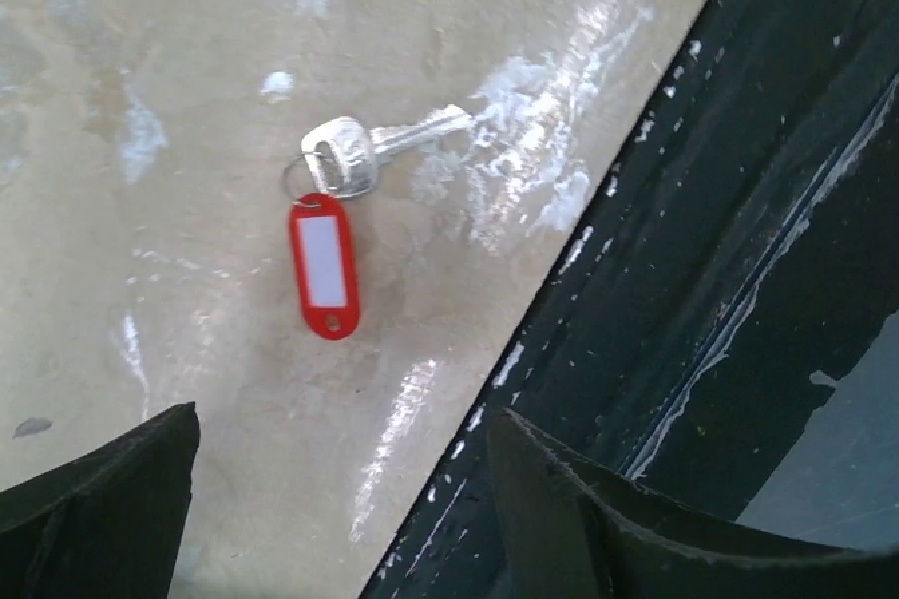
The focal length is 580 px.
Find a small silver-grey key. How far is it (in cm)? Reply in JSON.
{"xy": [361, 147], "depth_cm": 18.6}
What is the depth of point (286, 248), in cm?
19.4
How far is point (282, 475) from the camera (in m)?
0.217
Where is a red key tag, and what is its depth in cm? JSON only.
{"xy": [323, 257], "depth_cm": 19.0}
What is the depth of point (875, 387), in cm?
20.5
